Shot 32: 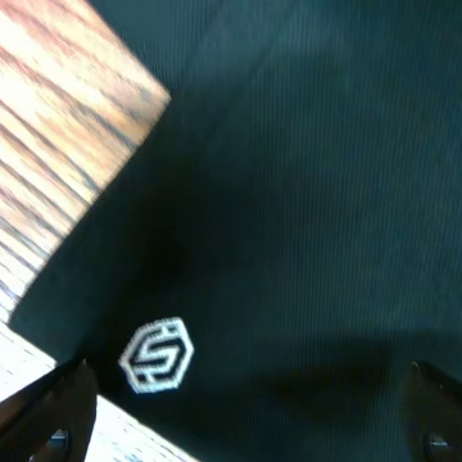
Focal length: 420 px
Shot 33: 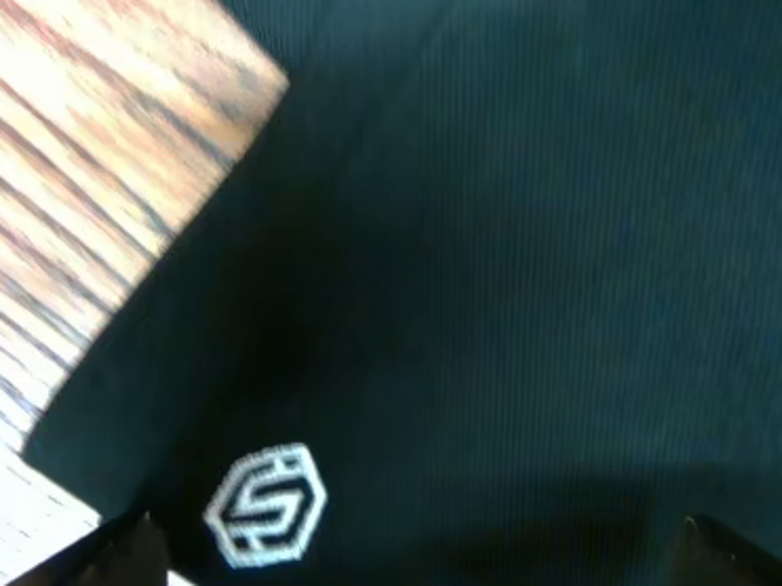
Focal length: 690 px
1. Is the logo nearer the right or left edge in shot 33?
left
